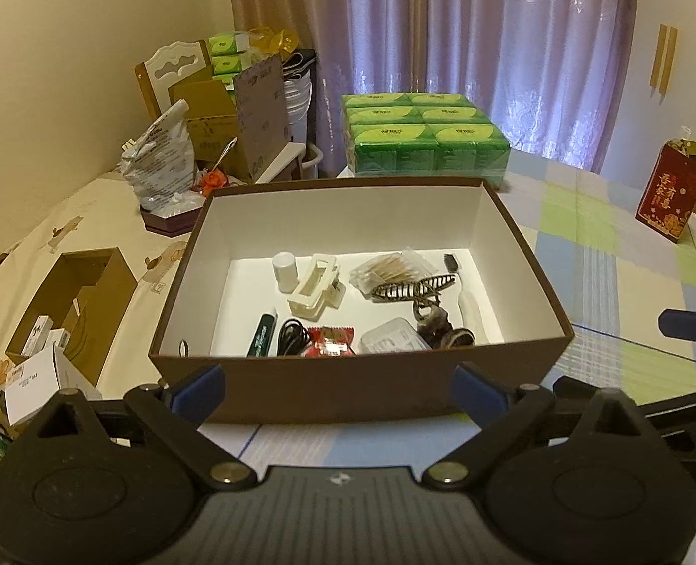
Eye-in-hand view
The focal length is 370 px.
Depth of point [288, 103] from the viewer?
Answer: I'd estimate 141.7 cm.
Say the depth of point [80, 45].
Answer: Maybe 95.9 cm.
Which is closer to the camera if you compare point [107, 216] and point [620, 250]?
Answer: The nearer one is point [620, 250].
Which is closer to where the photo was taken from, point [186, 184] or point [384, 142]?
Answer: The closer one is point [384, 142].
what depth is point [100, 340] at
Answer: Around 67.3 cm.
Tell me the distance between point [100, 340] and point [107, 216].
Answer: approx 62.1 cm
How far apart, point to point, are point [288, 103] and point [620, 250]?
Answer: 135.2 cm or so.
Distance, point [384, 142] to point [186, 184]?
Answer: approx 77.2 cm
